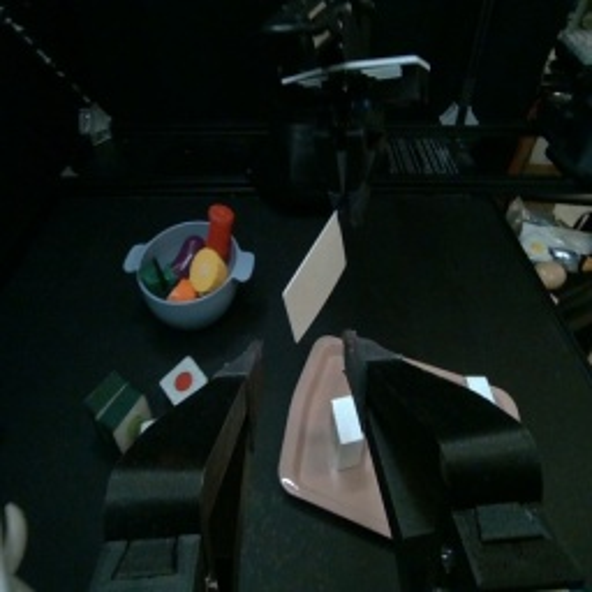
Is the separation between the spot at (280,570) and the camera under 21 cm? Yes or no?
no

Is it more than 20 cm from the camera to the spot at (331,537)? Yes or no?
yes

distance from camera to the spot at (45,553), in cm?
32.5 cm

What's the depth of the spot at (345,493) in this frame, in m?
0.340 m

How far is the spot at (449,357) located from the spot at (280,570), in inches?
10.7 in

